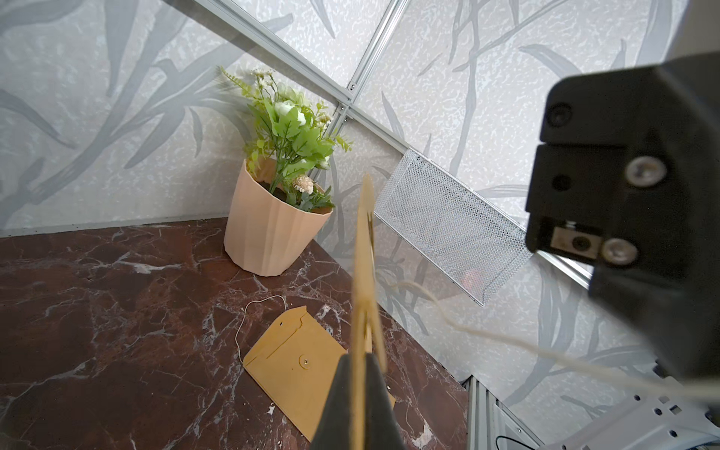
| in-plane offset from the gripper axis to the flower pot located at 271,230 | Left 16.3 centimeters and down 13.6 centimeters |
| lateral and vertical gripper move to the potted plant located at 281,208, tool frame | Left 13.8 centimeters and down 9.3 centimeters |
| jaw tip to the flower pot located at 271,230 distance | 41.3 centimeters |
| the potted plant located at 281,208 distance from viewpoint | 45.1 centimeters |
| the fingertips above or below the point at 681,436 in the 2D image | Above |
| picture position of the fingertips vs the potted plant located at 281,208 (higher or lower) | Lower |
